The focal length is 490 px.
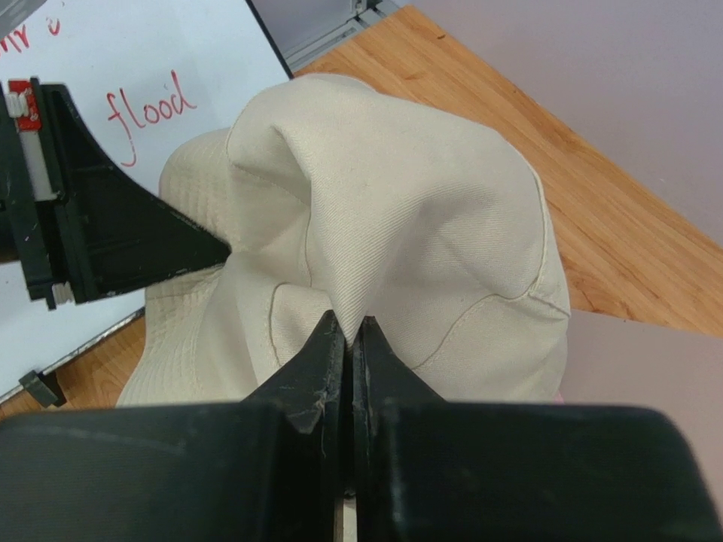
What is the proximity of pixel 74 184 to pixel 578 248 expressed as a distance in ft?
1.442

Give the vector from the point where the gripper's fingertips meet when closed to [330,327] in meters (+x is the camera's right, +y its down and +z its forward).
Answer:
(-0.005, -0.002, -0.021)

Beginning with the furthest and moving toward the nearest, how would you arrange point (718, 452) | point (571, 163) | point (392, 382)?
point (571, 163)
point (718, 452)
point (392, 382)

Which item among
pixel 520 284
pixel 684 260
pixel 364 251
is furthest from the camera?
pixel 684 260

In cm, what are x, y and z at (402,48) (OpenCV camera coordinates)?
(5.0, -27.3, 59.2)

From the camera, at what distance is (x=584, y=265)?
480 millimetres

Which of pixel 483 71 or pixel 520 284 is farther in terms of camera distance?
pixel 483 71

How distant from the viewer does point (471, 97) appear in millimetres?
563

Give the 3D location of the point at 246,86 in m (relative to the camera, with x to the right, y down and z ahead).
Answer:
(-0.107, -0.173, 0.450)

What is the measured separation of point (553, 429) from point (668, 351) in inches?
19.41

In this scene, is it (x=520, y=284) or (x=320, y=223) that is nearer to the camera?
(x=320, y=223)

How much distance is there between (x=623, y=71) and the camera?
0.457m

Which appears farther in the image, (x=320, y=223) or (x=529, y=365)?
(x=529, y=365)

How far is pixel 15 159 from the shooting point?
193 mm

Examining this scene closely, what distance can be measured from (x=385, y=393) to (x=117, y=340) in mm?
422

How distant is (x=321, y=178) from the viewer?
140 mm

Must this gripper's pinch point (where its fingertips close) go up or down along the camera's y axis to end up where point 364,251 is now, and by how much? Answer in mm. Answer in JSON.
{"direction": "up", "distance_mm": 22}

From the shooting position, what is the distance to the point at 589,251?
486 mm

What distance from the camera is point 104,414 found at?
0.034m

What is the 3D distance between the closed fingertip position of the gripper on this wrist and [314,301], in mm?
14

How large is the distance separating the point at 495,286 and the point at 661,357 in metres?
0.364

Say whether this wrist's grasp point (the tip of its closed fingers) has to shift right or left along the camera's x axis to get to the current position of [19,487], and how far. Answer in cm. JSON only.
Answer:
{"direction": "left", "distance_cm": 1.9}

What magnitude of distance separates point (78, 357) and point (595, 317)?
1.517 ft

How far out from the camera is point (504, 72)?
57.1cm

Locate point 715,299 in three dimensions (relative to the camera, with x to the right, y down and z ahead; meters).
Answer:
(0.341, 0.027, 0.468)

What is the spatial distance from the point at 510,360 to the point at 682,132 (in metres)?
0.398

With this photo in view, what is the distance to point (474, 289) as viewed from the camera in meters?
0.166
